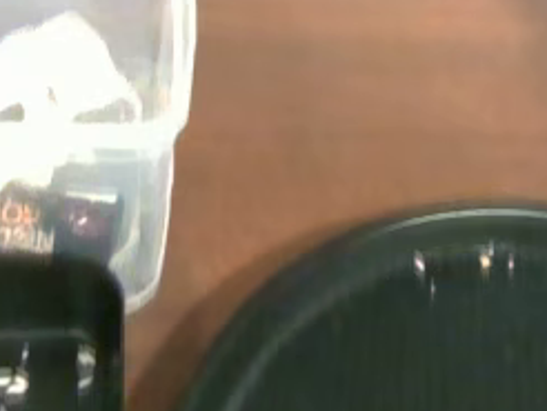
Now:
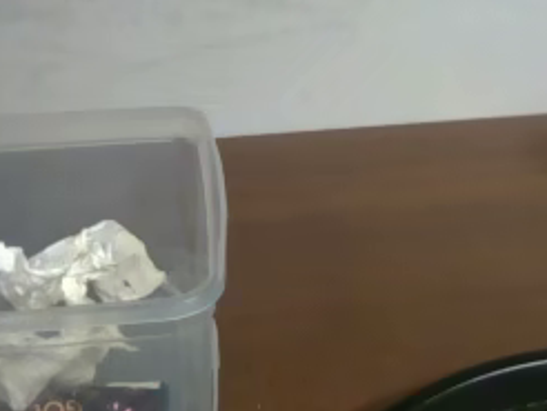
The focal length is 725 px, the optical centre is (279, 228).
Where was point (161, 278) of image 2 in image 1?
[122, 87]
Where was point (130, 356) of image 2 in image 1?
[88, 169]
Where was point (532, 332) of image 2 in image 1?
[470, 179]
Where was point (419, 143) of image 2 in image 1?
out of view
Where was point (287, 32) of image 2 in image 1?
out of view
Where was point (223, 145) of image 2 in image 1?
out of view
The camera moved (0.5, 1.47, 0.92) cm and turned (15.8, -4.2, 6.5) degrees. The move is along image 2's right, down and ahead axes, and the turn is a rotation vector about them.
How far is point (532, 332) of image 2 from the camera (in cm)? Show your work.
Same point in image 1: (470, 179)
Lens distortion: small
With the camera's turn undone = (470, 179) rotated by (-15.8, 4.2, -6.5) degrees = (536, 356)
Shift in y = 356 − 332 = 24 px
Pixels from centre = 356 − 228 = 128 px
Depth = (focal length × move down − pixels from centre × move ahead) / shift = (725 × 1.47 − 128 × 0.92) / 24 = (1065.75 − 117.76) / 24 = 947.99 / 24 = 39.5 cm
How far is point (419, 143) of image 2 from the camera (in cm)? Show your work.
Same point in image 1: out of view, so can't triangulate
Estimated depth ≈ 61.6 cm
